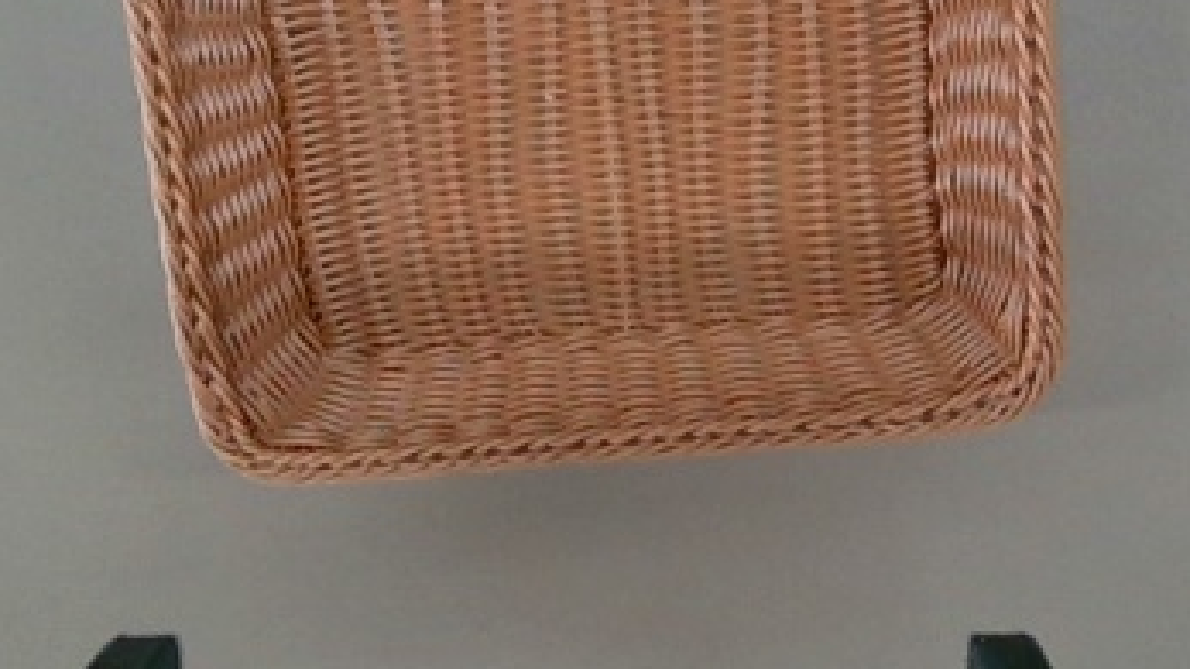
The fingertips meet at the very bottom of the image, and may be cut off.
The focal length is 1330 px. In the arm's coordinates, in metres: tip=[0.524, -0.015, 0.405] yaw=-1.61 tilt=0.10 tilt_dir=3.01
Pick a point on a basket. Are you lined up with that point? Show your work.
Basket: at (577, 138)
Where the gripper would land: (645, 134)
Gap right in the picture ≈ -0.029 m
Gap up in the picture ≈ -0.001 m
Picture right, in the arm's axes = (cos(yaw), sin(yaw)) = (cos(-1.61), sin(-1.61)) = (-0.039, -0.999)
Picture up, in the arm's axes = (-sin(yaw), cos(yaw)) = (0.999, -0.039)
Move = gap right * picture right + gap up * picture up = -0.029 * (-0.039, -0.999) + (-0.001) * (0.999, -0.039) = (0.000, 0.029) m
Target = tip + move = (0.524, -0.015) + (0.000, 0.029) = (0.524, 0.014) m
Length of the move = sqrt(0.000^2 + 0.029^2) = 0.029 m
Lined up (within 0.02 m)? 0.029 >= 0.02, so no
